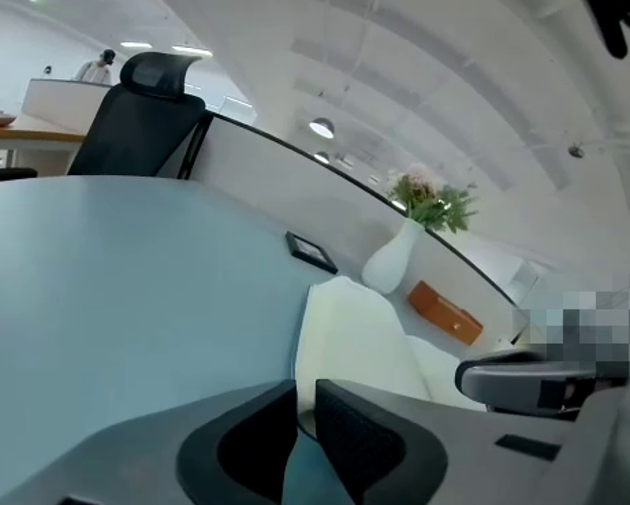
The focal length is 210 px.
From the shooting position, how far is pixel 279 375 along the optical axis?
5.46 inches

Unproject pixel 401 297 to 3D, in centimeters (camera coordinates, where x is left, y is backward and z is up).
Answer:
(-28.4, -64.1, -14.3)

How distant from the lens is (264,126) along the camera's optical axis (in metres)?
4.378

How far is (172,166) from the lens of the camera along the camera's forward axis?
2.087ft

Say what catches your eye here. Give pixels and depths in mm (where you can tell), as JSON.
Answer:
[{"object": "office chair", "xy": [144, 117], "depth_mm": 492}, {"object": "book", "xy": [349, 327]}]

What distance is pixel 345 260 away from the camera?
65.4cm

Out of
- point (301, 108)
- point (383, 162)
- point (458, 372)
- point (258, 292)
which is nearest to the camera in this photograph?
point (458, 372)

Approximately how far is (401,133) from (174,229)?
5.411 m

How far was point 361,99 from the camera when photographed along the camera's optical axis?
396.3cm

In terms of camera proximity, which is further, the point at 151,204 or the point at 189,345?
the point at 151,204

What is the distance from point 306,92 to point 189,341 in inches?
209.43

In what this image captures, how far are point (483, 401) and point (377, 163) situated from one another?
6.233 meters

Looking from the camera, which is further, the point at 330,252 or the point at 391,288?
the point at 330,252

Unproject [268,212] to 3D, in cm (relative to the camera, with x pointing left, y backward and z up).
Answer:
(15.8, -70.2, 13.9)

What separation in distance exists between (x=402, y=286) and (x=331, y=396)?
2.491ft

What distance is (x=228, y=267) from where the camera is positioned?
25.0 cm

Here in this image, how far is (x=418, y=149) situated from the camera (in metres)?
4.500

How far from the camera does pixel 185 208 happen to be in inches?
13.99
